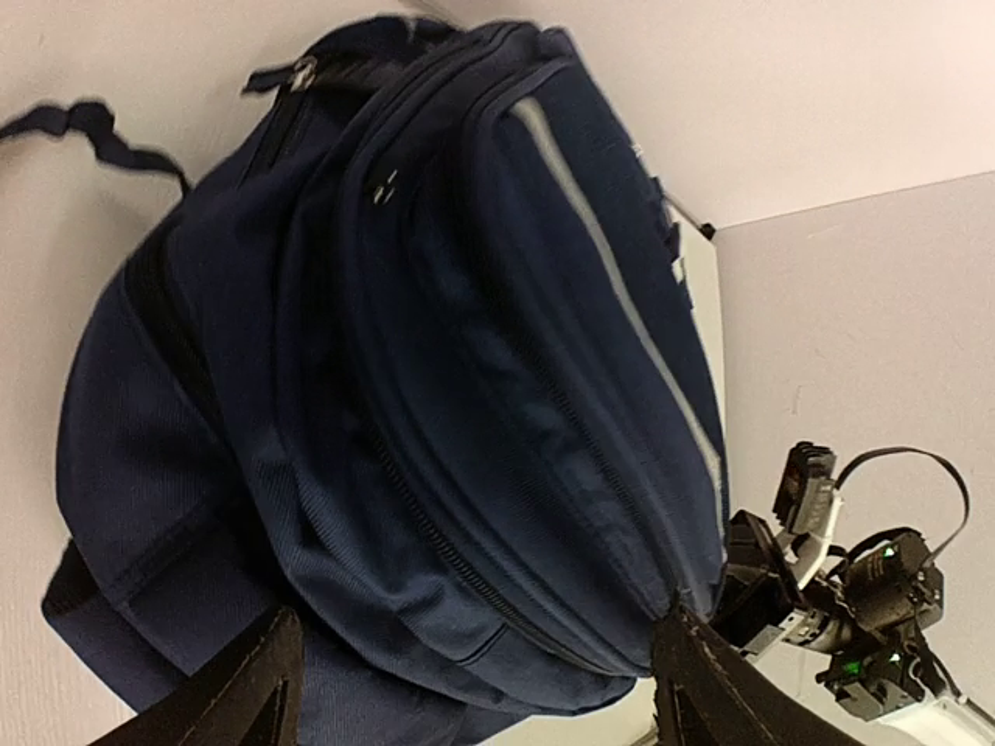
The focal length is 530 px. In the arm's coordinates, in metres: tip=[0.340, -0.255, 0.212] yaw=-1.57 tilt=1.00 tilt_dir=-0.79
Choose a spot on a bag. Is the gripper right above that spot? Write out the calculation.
Bag: pixel (389, 392)
Going straight down, the gripper lands at: (366, 594)
Error right in the picture: about -0.003 m
Error up in the picture: about 0.050 m
Picture right, in the arm's axes = (cos(yaw), sin(yaw)) = (cos(-1.57), sin(-1.57)) = (0.001, -1.000)
Picture up, in the arm's axes = (-sin(yaw), cos(yaw)) = (1.000, 0.001)
Move = error right * picture right + error up * picture up = -0.003 * (0.001, -1.000) + 0.050 * (1.000, 0.001) = (0.050, 0.003) m
New position = tip + move = (0.340, -0.255) + (0.050, 0.003) = (0.390, -0.252) m
Length of the move = sqrt(0.050^2 + 0.003^2) = 0.050 m
Lined up (within 0.02 m)? 0.050 >= 0.02, so no
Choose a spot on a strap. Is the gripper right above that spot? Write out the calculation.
Strap: pixel (87, 117)
Going straight down, the gripper lands at: (366, 594)
Error right in the picture: about -0.085 m
Error up in the picture: about 0.202 m
Picture right, in the arm's axes = (cos(yaw), sin(yaw)) = (cos(-1.57), sin(-1.57)) = (0.001, -1.000)
Picture up, in the arm's axes = (-sin(yaw), cos(yaw)) = (1.000, 0.001)
Move = error right * picture right + error up * picture up = -0.085 * (0.001, -1.000) + 0.202 * (1.000, 0.001) = (0.202, 0.085) m
New position = tip + move = (0.340, -0.255) + (0.202, 0.085) = (0.542, -0.170) m
Length of the move = sqrt(0.202^2 + 0.085^2) = 0.219 m
Lined up (within 0.02 m)? 0.219 >= 0.02, so no
